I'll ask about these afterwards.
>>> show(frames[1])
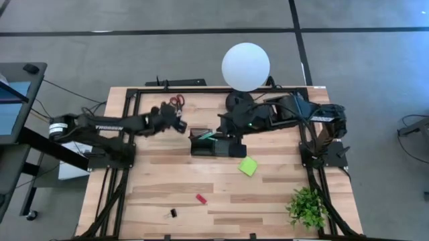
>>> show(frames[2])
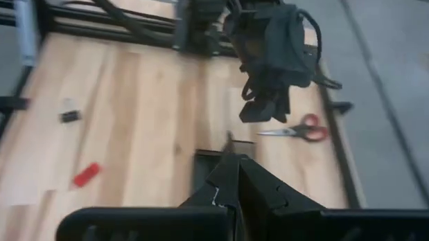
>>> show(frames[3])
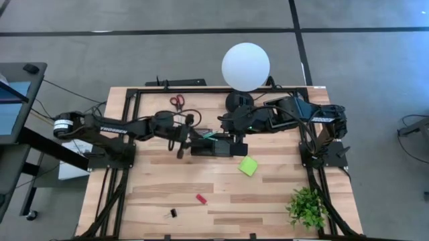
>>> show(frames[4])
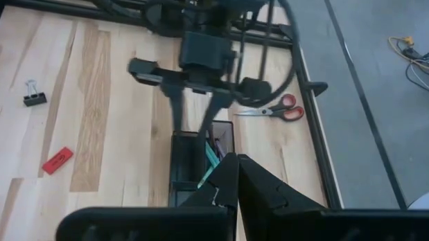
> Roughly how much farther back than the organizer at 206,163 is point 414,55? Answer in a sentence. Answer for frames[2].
I'd say 185 cm.
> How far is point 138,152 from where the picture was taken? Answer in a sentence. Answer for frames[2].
It's 47 cm away.
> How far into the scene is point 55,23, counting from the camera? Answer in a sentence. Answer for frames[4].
The depth is 51 cm.
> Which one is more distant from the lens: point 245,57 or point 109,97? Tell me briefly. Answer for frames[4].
Looks like point 245,57.
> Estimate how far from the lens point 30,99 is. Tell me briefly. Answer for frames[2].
About 47 cm.
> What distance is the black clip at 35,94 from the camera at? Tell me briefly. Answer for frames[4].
Roughly 43 cm.
